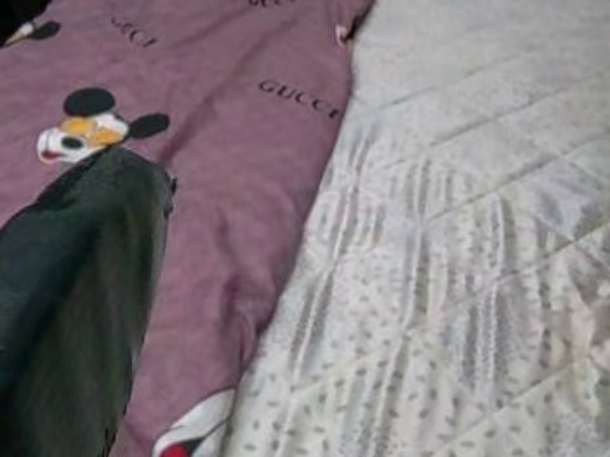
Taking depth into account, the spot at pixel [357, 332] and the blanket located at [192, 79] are 40.0 cm apart.
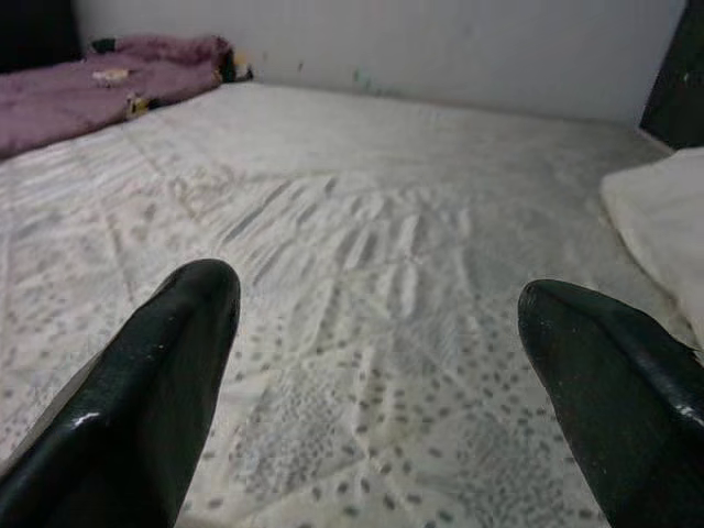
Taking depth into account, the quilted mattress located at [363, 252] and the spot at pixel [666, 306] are 32.9 cm apart.
